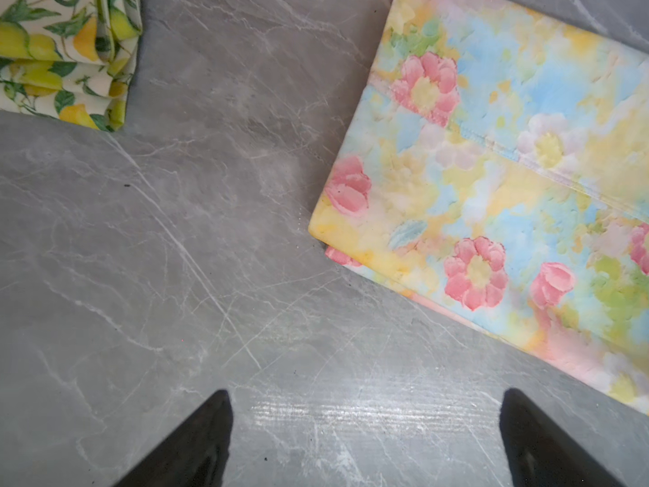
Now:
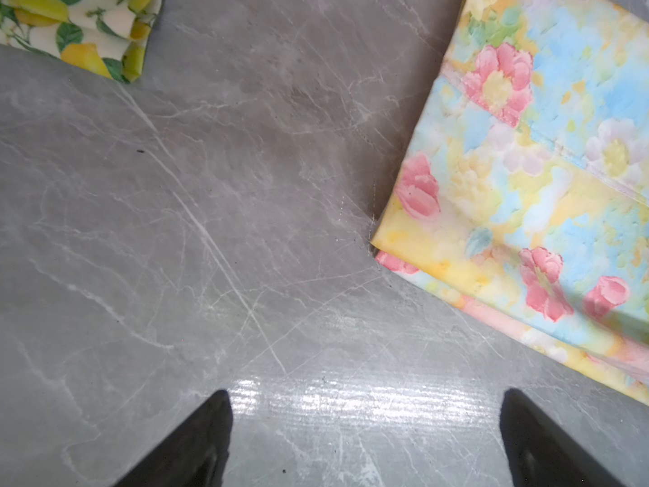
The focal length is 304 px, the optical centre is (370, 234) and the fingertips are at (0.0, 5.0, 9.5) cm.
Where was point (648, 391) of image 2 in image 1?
[613, 376]
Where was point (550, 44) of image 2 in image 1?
[471, 50]
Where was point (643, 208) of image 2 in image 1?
[581, 196]
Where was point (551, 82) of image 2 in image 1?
[476, 84]
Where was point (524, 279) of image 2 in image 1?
[446, 270]
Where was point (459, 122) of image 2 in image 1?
[390, 125]
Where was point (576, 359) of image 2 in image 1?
[532, 345]
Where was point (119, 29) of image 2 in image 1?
[99, 90]
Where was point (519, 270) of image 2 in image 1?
[444, 261]
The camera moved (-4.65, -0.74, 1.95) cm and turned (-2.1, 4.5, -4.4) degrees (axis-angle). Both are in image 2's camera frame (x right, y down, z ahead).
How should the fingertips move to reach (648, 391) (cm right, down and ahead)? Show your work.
Match in image 1: (613, 376)
Lens distortion: small
With the camera's turn undone = (613, 376) rotated by (2.1, -4.5, 4.4) degrees = (562, 371)
Shift in x = 562 − 648 = -86 px
Pixels from centre = 562 − 370 = 192 px
Depth = (focal length × move right − pixels from centre × move ahead) ÷ shift = (304 × (-4.65) − 192 × 1.95) ÷ (-86) = (-1413.6 − 374.4) ÷ (-86) = -1788 ÷ (-86) = 20.8 cm
Right of the camera ≈ 19.1 cm
Down from the camera ≈ 10.0 cm
Offset = (right, down, depth) − fingertips = (19.1, 10.0, 20.8) − (0.0, 5.0, 9.5) = (19.1, 5.0, 11.3) cm
Would the fingertips close on that exact spot? no
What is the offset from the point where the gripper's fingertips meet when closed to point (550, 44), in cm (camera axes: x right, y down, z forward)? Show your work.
Match in image 1: (471, 50)
Lens distortion: small
With the camera's turn undone = (471, 50) rotated by (2.1, -4.5, 4.4) degrees = (461, 47)
Shift in x = 461 − 550 = -89 px
Pixels from centre = 461 − 370 = 91 px
Depth = (focal length × move right − pixels from centre × move ahead) ÷ shift = (304 × (-4.65) − 91 × 1.95) ÷ (-89) = (-1413.6 − 177.45) ÷ (-89) = -1591.05 ÷ (-89) = 17.9 cm
Right of the camera ≈ 10.6 cm
Down from the camera ≈ -10.5 cm
Offset = (right, down, depth) − fingertips = (10.6, -10.5, 17.9) − (0.0, 5.0, 9.5) = (10.6, -15.5, 8.4) cm
Would the fingertips close on that exact spot? no
